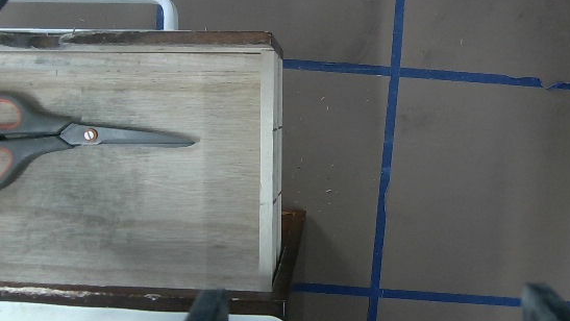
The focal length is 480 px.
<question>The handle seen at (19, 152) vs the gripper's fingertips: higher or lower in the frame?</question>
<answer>higher</answer>
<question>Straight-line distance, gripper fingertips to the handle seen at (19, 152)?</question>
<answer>11.3 inches</answer>
